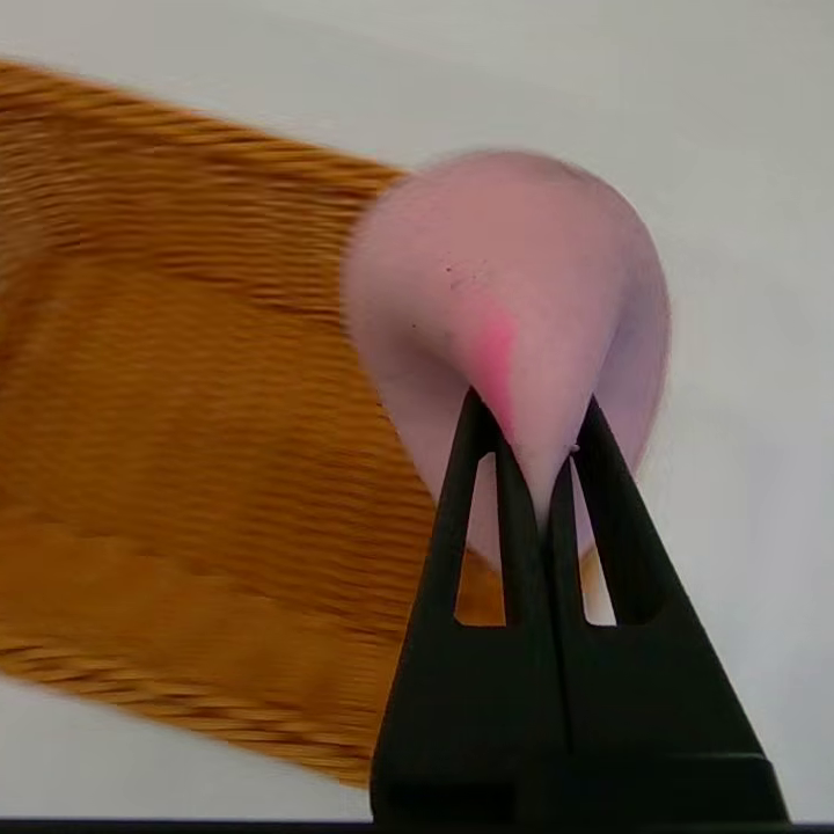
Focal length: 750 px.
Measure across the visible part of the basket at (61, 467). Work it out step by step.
Physical size ≈ 19.6 cm
Opposite edges: (11, 673), (191, 114)
Apparent size = √((191 − 11)² + (673 − 114)²) = 587 px
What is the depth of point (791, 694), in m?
0.302
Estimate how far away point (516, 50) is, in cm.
38.8
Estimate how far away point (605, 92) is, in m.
0.382
